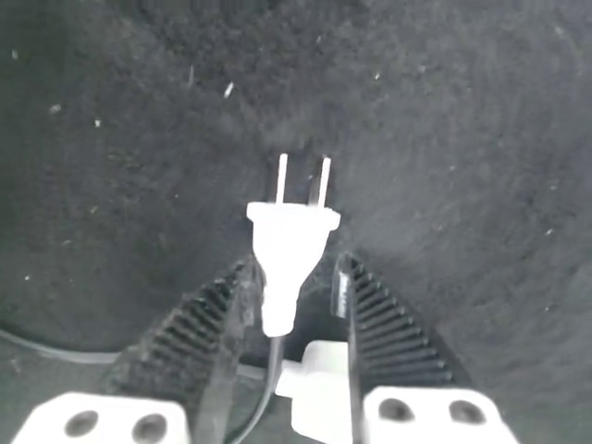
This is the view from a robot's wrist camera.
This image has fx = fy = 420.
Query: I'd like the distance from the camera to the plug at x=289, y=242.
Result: 112 mm.
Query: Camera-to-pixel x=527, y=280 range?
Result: 132 mm.
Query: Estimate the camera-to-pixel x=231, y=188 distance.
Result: 120 mm.
